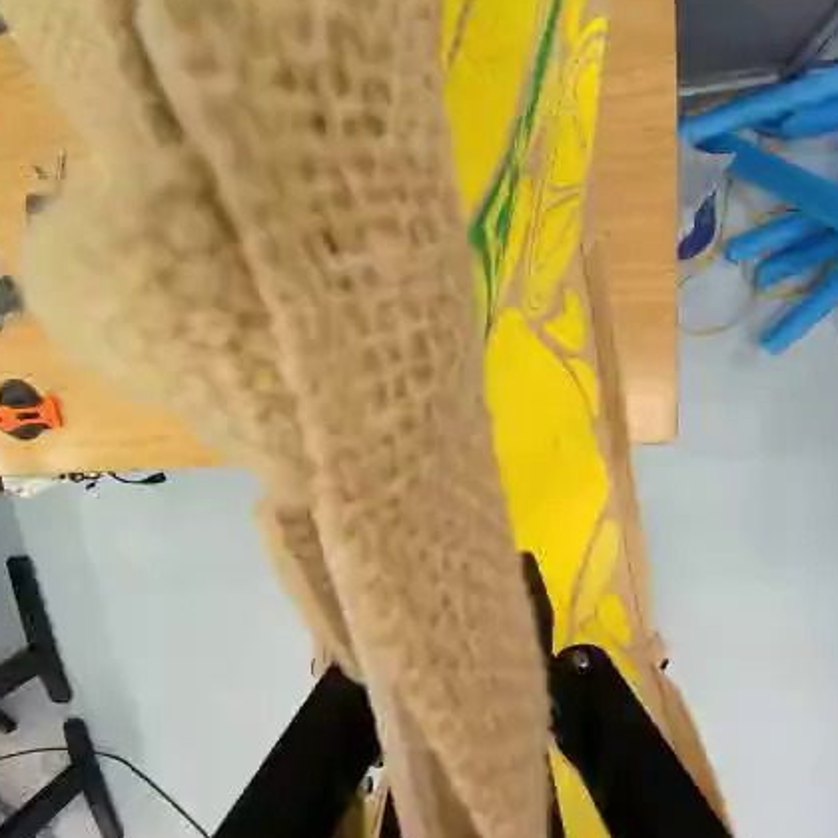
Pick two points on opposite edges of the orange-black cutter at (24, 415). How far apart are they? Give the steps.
Actual span ≈ 8.0 cm
Endpoints: (14, 436), (37, 390)
Span in pixels = √((37 − 14)² + (436 − 390)²) = 51 px
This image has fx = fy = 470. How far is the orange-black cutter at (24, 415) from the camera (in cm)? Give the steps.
Depth = focal length × actual span ÷ span in pixels = 470 × 8.0 ÷ 51 = 73.7 cm
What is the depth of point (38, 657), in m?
1.725
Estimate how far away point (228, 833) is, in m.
0.085
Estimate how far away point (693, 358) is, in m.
1.220
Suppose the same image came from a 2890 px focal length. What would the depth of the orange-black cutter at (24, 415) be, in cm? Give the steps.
Depth = focal length × actual span ÷ span in pixels = 2890 × 8.0 ÷ 51 = 453.3 cm
